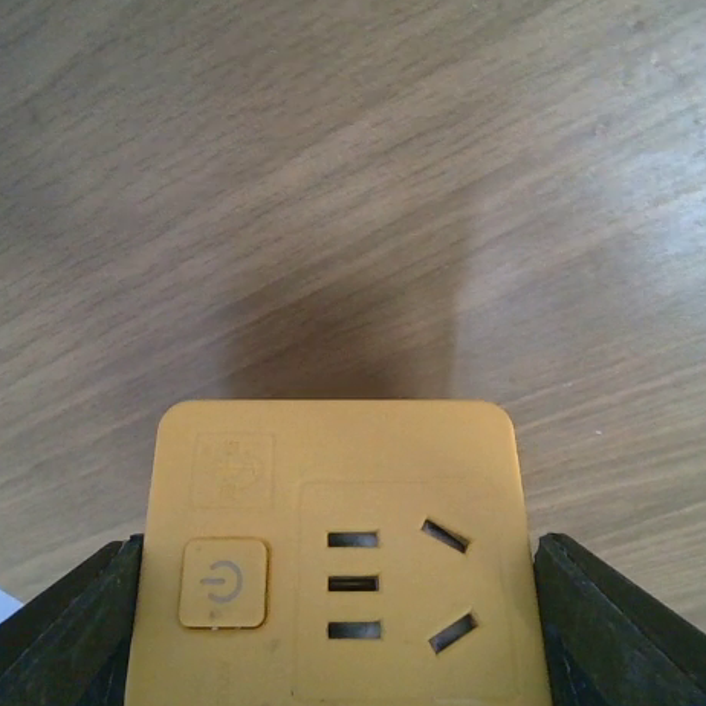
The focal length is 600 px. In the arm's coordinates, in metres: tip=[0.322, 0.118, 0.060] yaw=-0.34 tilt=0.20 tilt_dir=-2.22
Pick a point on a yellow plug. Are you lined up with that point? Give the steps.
Yellow plug: pixel (335, 567)
Where the gripper would land: (340, 574)
Gap right in the picture ≈ 0.000 m
Gap up in the picture ≈ 0.007 m
Picture right, in the arm's axes = (cos(yaw), sin(yaw)) = (cos(-0.34), sin(-0.34)) = (0.943, -0.333)
Picture up, in the arm's axes = (-sin(yaw), cos(yaw)) = (0.333, 0.943)
Move = gap right × picture right + gap up × picture up = 0.000 × (0.943, -0.333) + 0.007 × (0.333, 0.943) = (0.002, 0.007) m
New position = tip + move = (0.322, 0.118) + (0.002, 0.007) = (0.324, 0.125) m
Distance to move = √(0.002² + 0.007²) = 0.007 m
Lined up (within 0.02 m)? 0.007 < 0.02, so yes
